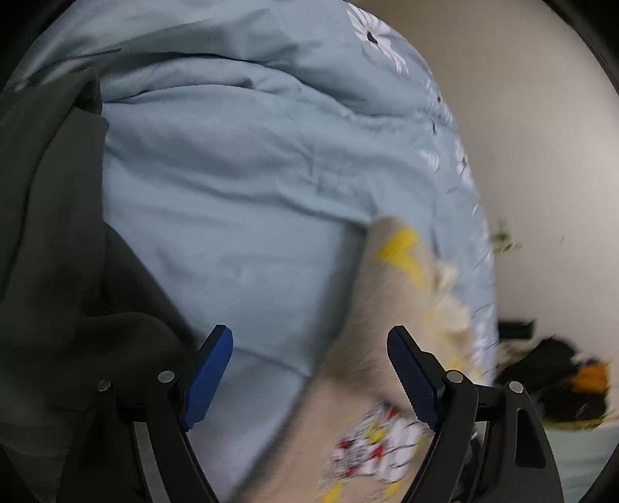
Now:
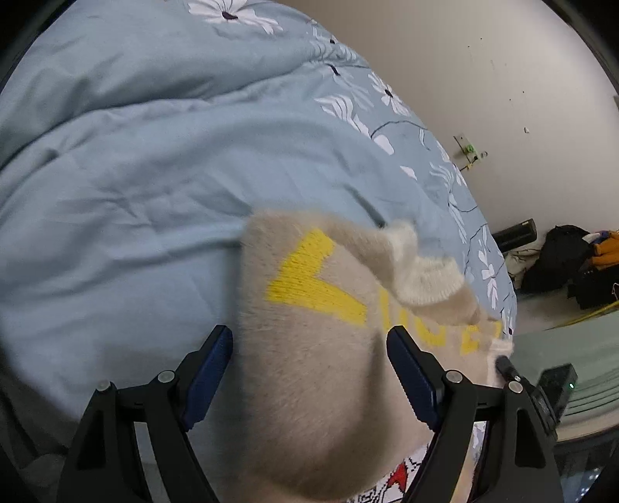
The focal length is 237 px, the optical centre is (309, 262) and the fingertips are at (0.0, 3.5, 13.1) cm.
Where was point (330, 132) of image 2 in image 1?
[435, 188]
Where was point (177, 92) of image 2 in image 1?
[339, 96]
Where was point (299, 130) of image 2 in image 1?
[420, 177]
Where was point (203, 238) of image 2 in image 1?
[344, 215]
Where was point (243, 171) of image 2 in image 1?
[384, 187]
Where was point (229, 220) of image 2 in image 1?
[363, 212]
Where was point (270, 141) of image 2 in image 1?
[404, 176]
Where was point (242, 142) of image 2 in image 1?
[390, 168]
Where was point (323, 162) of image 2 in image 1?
[424, 206]
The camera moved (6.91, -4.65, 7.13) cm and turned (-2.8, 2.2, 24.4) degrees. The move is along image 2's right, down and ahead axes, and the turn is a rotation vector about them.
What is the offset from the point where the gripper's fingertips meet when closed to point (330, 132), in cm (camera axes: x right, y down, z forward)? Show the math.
Match in image 1: (435, 188)
Lens distortion: too large to triangulate
Depth ≈ 16.2 cm
Right of the camera ≈ 1.6 cm
Down from the camera ≈ -10.0 cm
Offset = (right, down, depth) − fingertips = (1.6, -10.0, 16.2) − (0.0, 3.5, 13.1) = (1.6, -13.5, 3.1) cm
Would closing now pinch that exact spot? no
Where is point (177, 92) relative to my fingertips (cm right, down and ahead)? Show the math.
Match in image 1: (339, 96)
Lens distortion: too large to triangulate
Depth ≈ 16.0 cm
Right of the camera ≈ -13.0 cm
Down from the camera ≈ -16.8 cm
Offset = (right, down, depth) − fingertips = (-13.0, -16.8, 16.0) − (0.0, 3.5, 13.1) = (-13.0, -20.3, 2.9) cm
Would closing now pinch that exact spot? no
